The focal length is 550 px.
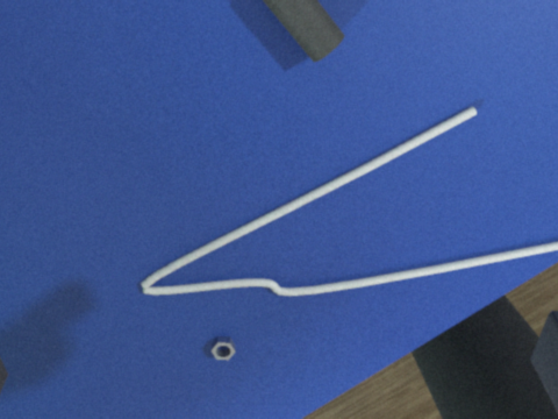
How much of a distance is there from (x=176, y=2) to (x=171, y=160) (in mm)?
59

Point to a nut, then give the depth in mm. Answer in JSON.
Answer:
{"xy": [223, 353], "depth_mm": 256}

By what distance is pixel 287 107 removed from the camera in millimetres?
212

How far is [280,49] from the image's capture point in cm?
20.3

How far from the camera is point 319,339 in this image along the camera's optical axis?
260mm

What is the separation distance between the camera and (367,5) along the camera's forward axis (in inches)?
7.85

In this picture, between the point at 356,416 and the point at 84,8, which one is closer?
the point at 84,8

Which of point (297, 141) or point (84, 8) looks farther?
point (297, 141)

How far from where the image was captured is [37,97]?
0.203 meters

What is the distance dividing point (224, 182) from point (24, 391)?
0.145 metres

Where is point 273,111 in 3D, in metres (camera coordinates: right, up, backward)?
(-0.002, 0.038, -0.213)

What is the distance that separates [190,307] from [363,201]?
0.296ft

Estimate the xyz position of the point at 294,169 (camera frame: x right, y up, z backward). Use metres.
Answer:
(0.006, 0.016, -0.223)

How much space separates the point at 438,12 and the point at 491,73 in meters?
0.032

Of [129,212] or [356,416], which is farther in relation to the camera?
[356,416]

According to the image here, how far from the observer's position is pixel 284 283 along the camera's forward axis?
245 mm

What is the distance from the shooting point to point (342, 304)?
0.253 meters

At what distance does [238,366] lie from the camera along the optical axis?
26.3 centimetres
